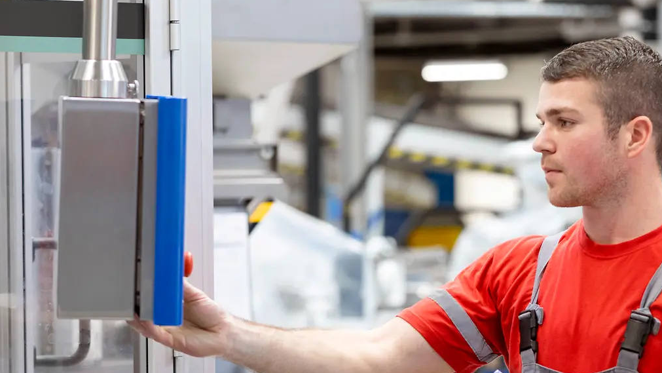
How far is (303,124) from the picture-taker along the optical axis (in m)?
11.3

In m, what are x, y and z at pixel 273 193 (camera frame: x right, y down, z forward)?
(-0.15, 0.02, 3.40)

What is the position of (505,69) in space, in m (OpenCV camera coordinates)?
(1.76, -1.18, 13.28)

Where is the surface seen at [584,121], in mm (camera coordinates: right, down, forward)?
(392, -101, 2028)

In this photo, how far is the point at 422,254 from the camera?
7761 mm

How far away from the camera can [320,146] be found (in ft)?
30.3

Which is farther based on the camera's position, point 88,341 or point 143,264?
point 88,341

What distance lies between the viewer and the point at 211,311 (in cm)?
199

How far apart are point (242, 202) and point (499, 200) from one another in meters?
10.7

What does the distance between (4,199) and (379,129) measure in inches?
311

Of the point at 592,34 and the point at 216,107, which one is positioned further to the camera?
the point at 592,34

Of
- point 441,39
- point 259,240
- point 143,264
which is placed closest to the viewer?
point 143,264

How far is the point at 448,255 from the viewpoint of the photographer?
11157 millimetres

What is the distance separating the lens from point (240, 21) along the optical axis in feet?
8.49

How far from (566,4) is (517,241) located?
22.3 feet

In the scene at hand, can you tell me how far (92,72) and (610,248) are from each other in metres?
0.92

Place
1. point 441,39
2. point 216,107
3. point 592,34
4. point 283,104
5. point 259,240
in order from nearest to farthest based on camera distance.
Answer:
point 216,107
point 259,240
point 283,104
point 592,34
point 441,39

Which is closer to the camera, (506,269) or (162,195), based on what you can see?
(162,195)

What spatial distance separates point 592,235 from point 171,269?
81cm

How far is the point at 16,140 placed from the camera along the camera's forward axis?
2145 mm

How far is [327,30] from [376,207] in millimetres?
5832

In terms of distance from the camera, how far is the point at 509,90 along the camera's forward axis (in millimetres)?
13797

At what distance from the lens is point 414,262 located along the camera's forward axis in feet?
25.2
